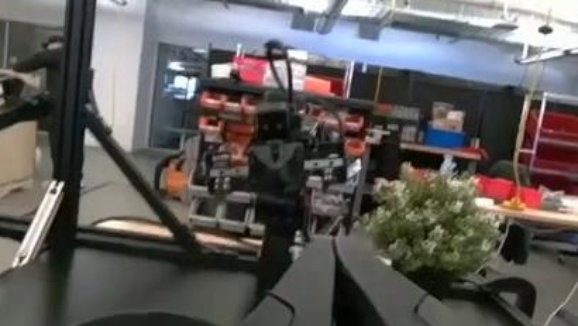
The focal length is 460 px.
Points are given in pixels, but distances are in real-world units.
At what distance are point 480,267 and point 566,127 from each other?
366.1 centimetres

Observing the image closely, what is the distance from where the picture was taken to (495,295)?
2.405 ft

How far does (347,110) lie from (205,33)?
121.80 inches

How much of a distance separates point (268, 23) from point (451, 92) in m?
2.09

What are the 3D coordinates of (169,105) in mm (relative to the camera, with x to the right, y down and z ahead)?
(-1301, -628, 4984)

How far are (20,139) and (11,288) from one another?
144.81 inches

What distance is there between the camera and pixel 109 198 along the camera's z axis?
143.49 inches

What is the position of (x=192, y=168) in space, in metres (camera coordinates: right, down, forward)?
(-0.541, 0.033, 2.548)

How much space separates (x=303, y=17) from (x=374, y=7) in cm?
74.1

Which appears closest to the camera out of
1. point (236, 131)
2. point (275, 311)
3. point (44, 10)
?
point (275, 311)

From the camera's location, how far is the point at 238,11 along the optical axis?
4.95 meters

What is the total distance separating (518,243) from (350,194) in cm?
166.9

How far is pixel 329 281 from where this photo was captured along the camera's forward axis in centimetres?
7.9

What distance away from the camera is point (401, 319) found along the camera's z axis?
0.07m

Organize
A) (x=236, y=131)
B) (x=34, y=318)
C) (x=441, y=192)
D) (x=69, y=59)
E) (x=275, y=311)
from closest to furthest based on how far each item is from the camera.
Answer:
(x=275, y=311), (x=34, y=318), (x=441, y=192), (x=69, y=59), (x=236, y=131)

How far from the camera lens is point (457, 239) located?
21.84 inches

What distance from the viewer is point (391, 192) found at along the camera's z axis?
24.55 inches

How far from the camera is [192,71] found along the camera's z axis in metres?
4.98

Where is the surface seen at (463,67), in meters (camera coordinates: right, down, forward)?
(1.767, -0.971, 4.661)

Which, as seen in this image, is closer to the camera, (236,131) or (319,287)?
(319,287)

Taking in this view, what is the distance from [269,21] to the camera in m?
4.95

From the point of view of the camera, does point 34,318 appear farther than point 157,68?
No

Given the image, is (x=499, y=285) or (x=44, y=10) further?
(x=44, y=10)
